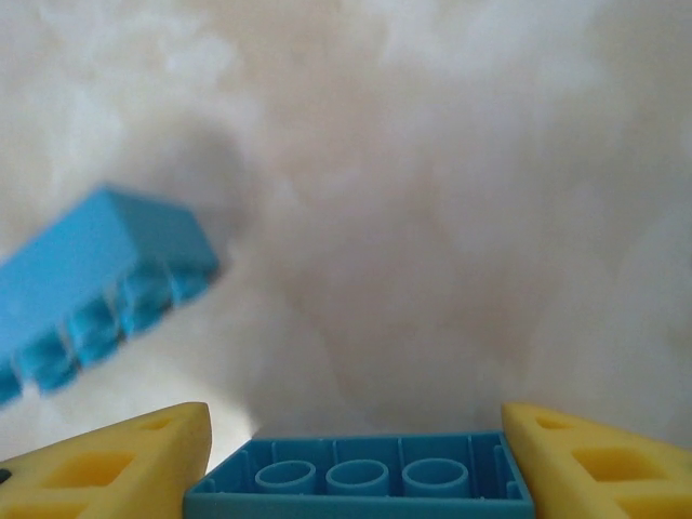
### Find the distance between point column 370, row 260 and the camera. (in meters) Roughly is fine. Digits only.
0.10

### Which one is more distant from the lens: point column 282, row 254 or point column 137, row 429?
point column 282, row 254

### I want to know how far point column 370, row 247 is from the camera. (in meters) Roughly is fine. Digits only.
0.10

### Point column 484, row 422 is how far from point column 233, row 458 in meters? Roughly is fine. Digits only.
0.06

